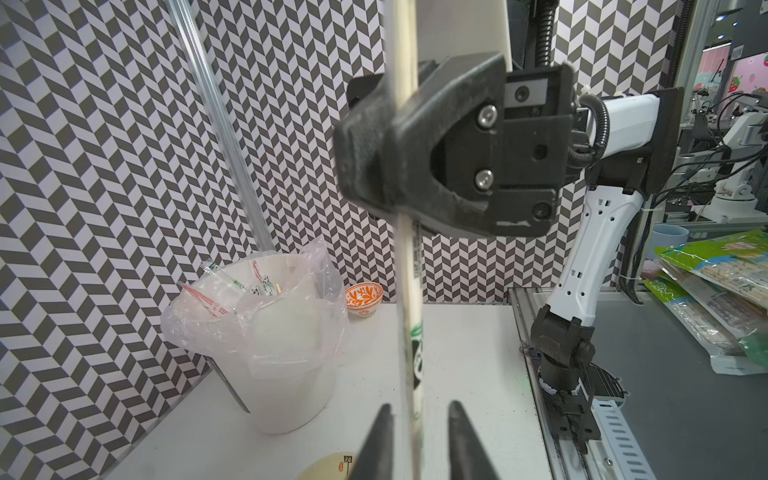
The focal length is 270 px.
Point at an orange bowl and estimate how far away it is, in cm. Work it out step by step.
Position in the image: (364, 295)
Endpoints: (364, 282), (364, 317)
Span in pixels = 317 - 282 = 35 px
Real span ≈ 9.1 cm
Depth = focal length · real span / span in pixels = 270 · 9.1 / 35 = 70.2 cm
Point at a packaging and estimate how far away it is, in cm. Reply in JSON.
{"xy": [726, 262], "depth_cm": 51.3}
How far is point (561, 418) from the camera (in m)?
0.417
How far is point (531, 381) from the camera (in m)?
0.491
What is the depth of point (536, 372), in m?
0.500
